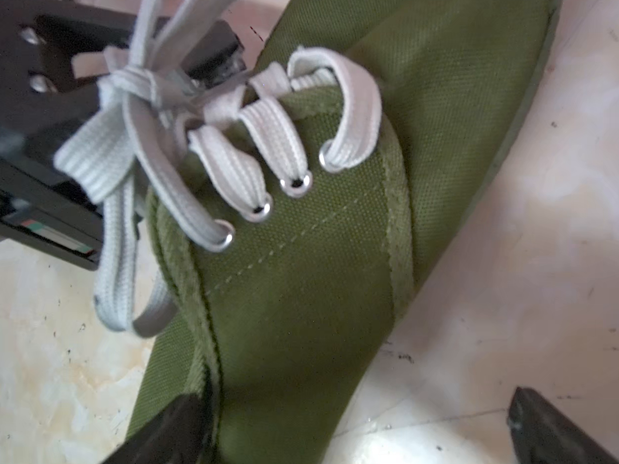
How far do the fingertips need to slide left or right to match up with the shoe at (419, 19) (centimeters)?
1.9 cm right.
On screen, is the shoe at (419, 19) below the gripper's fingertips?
No.
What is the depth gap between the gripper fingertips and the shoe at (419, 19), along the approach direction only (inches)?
2.1 in.
